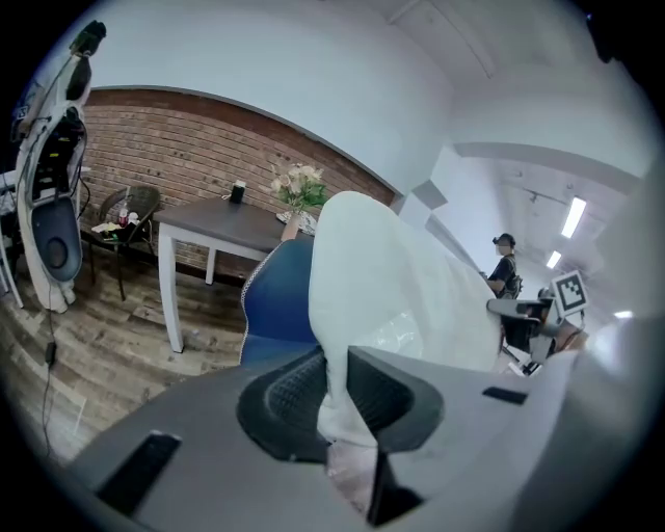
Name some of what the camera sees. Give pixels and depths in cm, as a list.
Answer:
- blue chair [282,295]: 50.9 cm

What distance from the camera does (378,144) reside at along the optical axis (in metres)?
1.07

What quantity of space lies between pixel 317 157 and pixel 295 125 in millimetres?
306

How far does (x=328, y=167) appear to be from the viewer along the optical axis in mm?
1171

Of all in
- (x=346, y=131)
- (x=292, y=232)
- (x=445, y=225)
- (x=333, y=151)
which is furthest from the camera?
(x=445, y=225)

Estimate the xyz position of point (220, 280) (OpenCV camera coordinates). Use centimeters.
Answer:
(-104.4, 12.7, 122.8)

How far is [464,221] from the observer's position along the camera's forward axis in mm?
1832

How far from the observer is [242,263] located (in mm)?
1256

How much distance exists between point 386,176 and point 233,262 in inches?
60.55

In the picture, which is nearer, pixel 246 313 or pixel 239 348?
pixel 246 313

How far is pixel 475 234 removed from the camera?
2063 mm

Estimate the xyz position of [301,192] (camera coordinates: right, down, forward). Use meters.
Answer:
(-0.124, -0.268, 0.531)

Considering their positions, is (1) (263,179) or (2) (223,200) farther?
(1) (263,179)

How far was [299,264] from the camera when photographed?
53.4 cm

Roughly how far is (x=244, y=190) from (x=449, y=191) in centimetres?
182.5

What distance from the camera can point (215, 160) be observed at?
33.03 inches

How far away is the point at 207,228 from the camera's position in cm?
43.9

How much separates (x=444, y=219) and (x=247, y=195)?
211.2 centimetres
